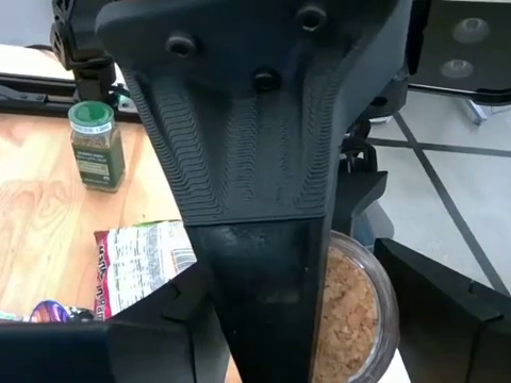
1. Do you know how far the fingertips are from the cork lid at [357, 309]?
around 1.2 in
